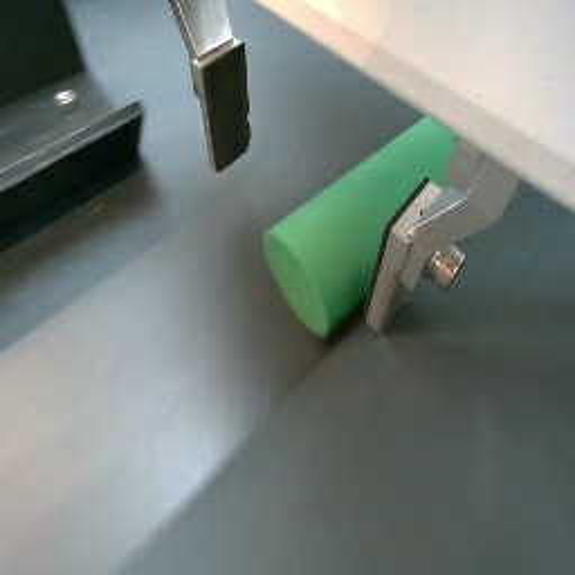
Pixel <187, 445> has a depth from the camera of 13.2 centimeters.
The real-world distance between pixel <187, 445> and pixel <99, 174> is approximately 12.7 centimeters.
The photo places pixel <407, 250> at a depth of 11.0 centimeters.
Measured from the camera, pixel <55, 380> is 14.3 centimeters away.
